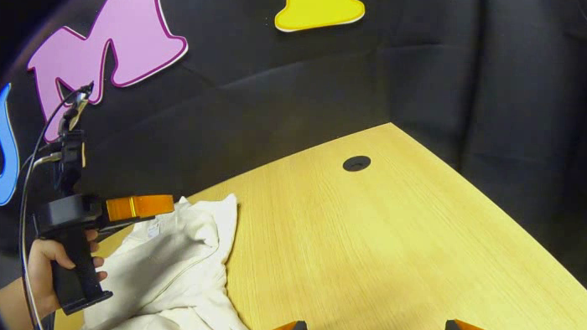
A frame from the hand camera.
Euclidean distance the surface at (226, 235) to the surface at (464, 67): 64.1 cm
line length the surface at (438, 208) to the surface at (440, 281): 13.1 cm
straight-line distance the surface at (496, 146) to the surface at (325, 47): 44.8 cm
the surface at (438, 208) z-depth: 33.2 cm
